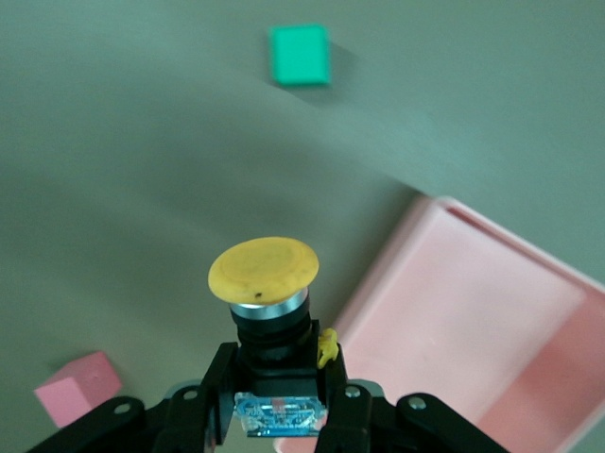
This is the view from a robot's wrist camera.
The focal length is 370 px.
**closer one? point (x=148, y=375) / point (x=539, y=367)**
Point (x=539, y=367).

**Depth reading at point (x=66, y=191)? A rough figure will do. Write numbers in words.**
Four hundred fifty-one millimetres.

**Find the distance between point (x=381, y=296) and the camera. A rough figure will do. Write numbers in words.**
Four hundred thirty-seven millimetres.

